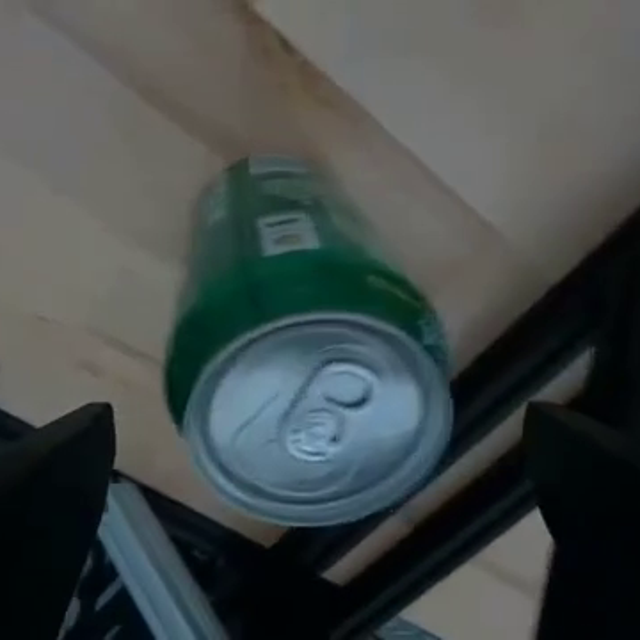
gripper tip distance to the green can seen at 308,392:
0.006 m
